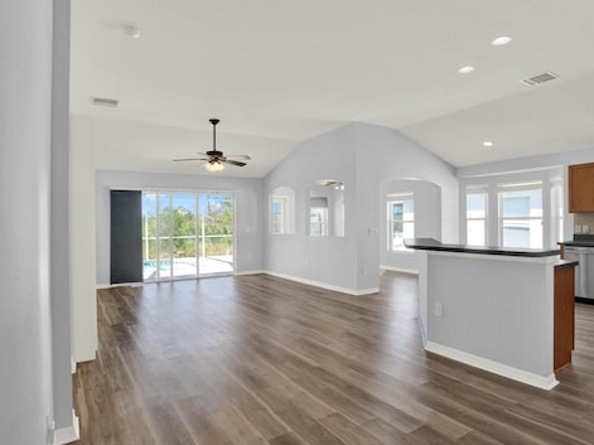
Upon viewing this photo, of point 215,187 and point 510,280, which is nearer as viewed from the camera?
point 510,280

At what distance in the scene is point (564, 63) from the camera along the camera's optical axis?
4.15 meters

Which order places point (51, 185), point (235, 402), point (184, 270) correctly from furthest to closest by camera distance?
point (184, 270) → point (235, 402) → point (51, 185)

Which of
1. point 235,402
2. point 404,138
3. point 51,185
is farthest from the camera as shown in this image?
point 404,138

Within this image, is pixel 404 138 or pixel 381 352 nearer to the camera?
pixel 381 352

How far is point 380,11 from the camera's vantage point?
314 cm

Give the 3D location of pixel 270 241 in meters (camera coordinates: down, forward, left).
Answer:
(0.47, 9.72, 0.64)

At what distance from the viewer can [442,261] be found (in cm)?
370

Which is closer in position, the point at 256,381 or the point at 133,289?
the point at 256,381

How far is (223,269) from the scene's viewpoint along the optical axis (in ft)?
31.6

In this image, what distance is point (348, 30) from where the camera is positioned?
3475 millimetres

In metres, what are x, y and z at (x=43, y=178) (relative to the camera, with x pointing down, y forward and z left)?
(-0.18, 1.66, 1.05)

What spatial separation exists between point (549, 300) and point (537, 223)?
17.9 feet

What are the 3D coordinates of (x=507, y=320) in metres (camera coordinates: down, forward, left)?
(0.84, 3.17, -1.80)

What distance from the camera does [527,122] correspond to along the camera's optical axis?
6.07 meters

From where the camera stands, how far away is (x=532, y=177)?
24.4 ft

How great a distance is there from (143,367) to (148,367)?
1.9 inches

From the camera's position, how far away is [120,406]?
287 centimetres

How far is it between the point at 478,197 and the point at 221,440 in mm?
7897

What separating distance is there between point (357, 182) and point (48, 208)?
5156mm

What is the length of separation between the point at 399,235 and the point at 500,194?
274 centimetres

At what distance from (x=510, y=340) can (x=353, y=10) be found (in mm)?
3059

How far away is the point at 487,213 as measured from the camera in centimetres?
835
